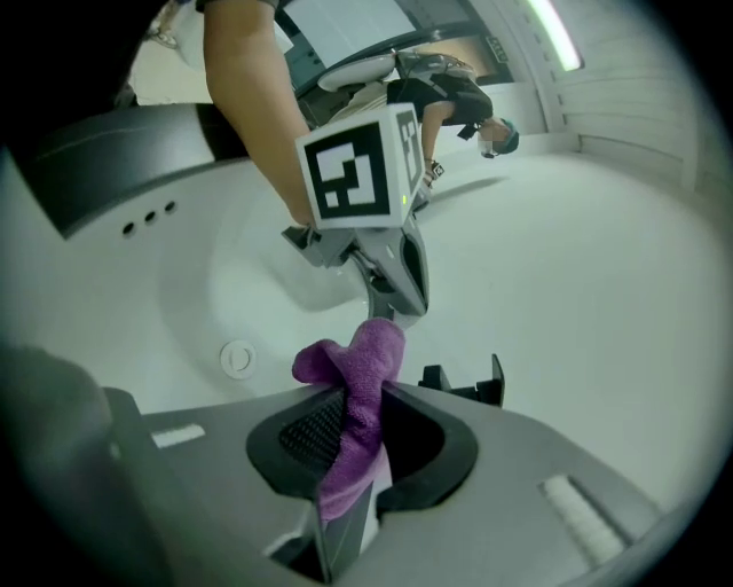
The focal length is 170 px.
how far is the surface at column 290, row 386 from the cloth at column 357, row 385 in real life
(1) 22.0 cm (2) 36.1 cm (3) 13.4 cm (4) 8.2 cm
1
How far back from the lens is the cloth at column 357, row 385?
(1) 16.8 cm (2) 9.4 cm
2
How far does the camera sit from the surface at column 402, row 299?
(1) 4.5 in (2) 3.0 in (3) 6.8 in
3
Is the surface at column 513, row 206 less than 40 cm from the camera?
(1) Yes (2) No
2
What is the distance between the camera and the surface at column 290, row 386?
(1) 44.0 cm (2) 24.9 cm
2
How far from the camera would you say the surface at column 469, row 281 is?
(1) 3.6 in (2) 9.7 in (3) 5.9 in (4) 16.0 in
4
